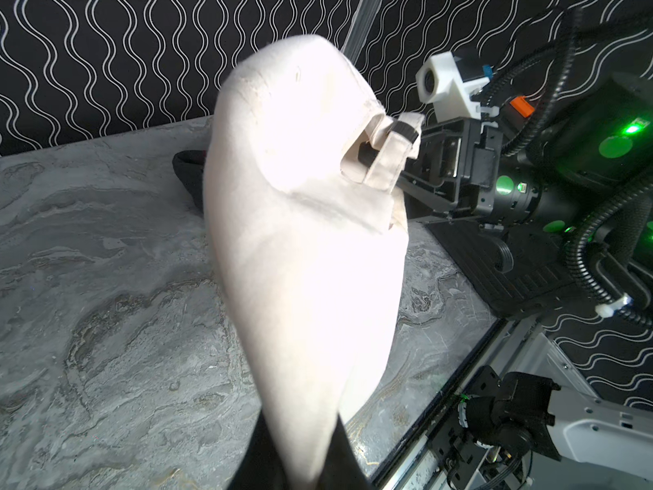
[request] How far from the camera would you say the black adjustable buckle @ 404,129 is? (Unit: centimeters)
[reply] ~19.4 cm.
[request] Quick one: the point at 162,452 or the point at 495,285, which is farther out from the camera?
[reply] The point at 495,285.
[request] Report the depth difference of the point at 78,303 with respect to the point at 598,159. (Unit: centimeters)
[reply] ~13.7 cm.
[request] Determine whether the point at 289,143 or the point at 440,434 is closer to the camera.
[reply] The point at 289,143.
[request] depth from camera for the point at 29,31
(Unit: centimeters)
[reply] ~33.1 cm.
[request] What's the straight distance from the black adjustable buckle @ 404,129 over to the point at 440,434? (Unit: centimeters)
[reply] ~46.6 cm.
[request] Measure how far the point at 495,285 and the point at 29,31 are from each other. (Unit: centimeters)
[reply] ~88.2 cm.
